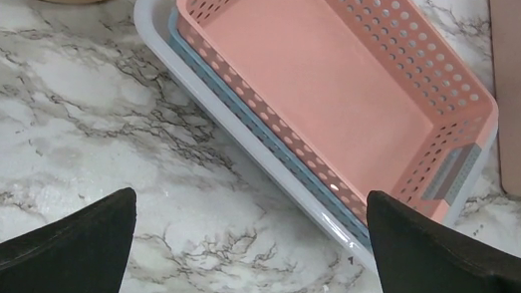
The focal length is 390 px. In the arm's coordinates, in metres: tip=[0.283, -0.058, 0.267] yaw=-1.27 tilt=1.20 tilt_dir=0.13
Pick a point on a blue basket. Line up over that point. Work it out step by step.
Blue basket: pixel (179, 45)
Going straight down, the gripper lands at: (156, 240)
Gap right in the picture: about -0.007 m, after correcting for the viewing angle (in raw pixels, the point is right of the landing spot)
Gap up in the picture: about 0.153 m
Picture right, in the arm's axes = (cos(yaw), sin(yaw)) = (cos(-1.27), sin(-1.27)) = (0.296, -0.955)
Picture up, in the arm's axes = (-sin(yaw), cos(yaw)) = (0.955, 0.296)
Move = gap right * picture right + gap up * picture up = -0.007 * (0.296, -0.955) + 0.153 * (0.955, 0.296) = (0.144, 0.052) m
New position = tip + move = (0.283, -0.058) + (0.144, 0.052) = (0.427, -0.006) m
Length of the move = sqrt(0.144^2 + 0.052^2) = 0.153 m
Lined up before moving (within 0.02 m)? 0.153 >= 0.02, so no
